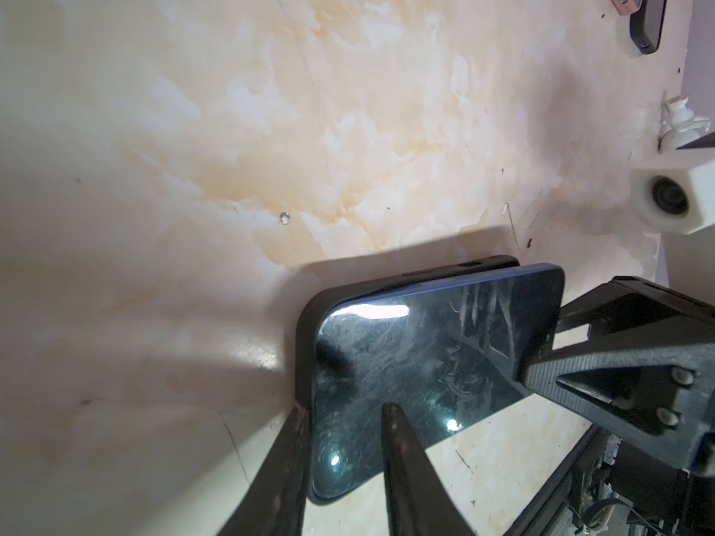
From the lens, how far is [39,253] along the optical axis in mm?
61

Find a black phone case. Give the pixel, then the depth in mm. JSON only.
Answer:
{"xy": [304, 353], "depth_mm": 97}

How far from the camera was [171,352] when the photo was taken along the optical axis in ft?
0.26

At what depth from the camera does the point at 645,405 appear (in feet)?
0.52

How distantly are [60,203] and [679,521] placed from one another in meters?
0.53

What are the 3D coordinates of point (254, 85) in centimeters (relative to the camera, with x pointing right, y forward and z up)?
(-3.0, 8.3, 4.9)

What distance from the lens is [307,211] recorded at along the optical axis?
9.9 cm

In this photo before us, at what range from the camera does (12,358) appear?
0.06 metres

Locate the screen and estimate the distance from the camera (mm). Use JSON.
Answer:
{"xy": [421, 353], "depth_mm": 119}

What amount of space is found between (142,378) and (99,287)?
24mm

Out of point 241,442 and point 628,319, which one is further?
point 628,319

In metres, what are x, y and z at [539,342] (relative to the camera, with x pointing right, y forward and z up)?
(0.097, 0.167, -0.037)

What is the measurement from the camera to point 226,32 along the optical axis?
0.251 feet

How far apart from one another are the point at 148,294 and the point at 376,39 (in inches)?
4.29

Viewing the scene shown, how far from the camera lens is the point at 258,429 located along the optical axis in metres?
0.10

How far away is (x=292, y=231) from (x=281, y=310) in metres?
0.03

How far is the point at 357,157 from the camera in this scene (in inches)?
4.29

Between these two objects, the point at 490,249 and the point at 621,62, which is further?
the point at 621,62

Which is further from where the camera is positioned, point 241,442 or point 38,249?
point 241,442
